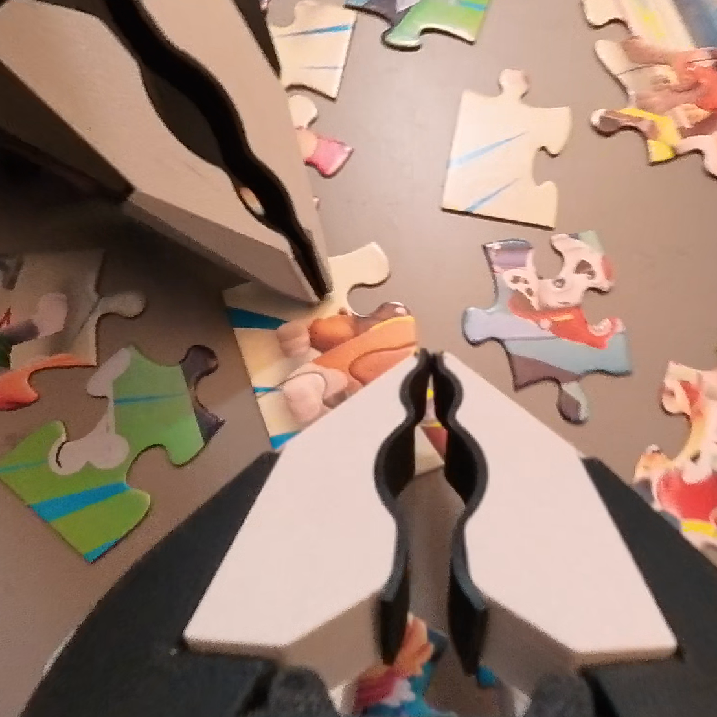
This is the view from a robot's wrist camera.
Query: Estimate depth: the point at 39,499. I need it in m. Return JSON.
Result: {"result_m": 0.178}
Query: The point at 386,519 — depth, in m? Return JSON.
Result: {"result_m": 0.080}
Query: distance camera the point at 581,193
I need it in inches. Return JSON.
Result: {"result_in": 7.9}
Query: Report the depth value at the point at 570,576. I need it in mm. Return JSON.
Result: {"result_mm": 67}
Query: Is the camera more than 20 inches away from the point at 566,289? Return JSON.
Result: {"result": false}
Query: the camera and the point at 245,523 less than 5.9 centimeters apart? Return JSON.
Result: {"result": false}
